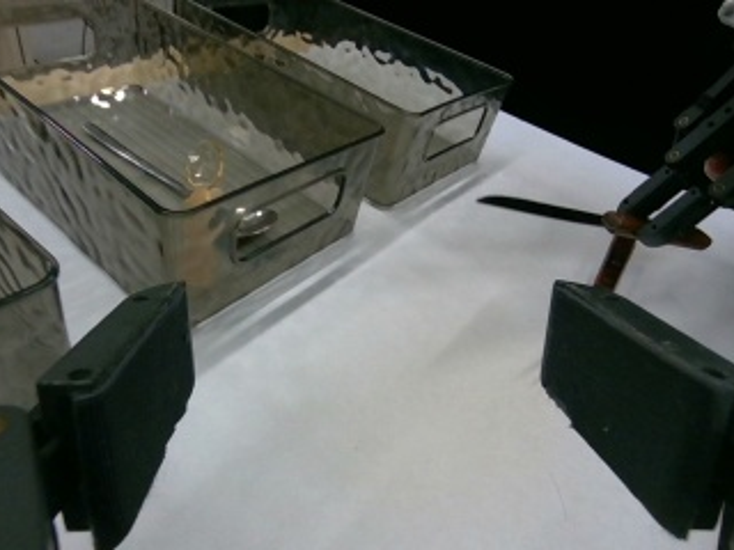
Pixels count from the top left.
range to the point at column 404, row 459 (cm) ... 22.5
the point at column 464, row 67 distance from viewpoint (cm) ... 44.3
the point at column 157, row 388 z-depth (cm) ... 7.8
